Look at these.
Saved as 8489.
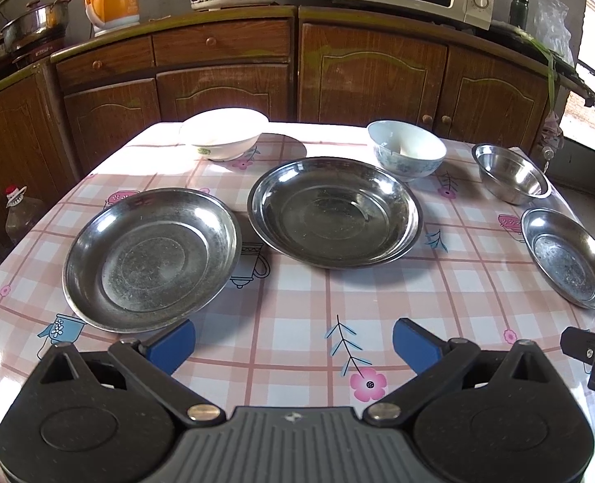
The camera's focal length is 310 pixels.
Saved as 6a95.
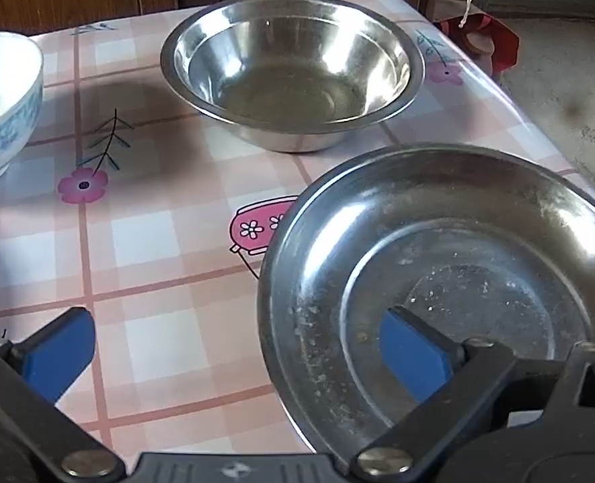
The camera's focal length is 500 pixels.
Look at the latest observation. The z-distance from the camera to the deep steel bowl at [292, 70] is 0.35 m.
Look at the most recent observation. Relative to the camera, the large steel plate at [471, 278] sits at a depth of 0.25 m.
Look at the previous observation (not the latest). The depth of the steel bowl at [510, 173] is 0.48 m.
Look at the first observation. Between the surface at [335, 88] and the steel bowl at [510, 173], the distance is 0.46 m.
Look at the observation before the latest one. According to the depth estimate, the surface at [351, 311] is 0.29 m from the camera.
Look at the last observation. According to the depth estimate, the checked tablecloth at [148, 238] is 0.26 m from the camera.
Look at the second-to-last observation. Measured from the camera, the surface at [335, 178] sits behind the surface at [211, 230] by 0.07 m.
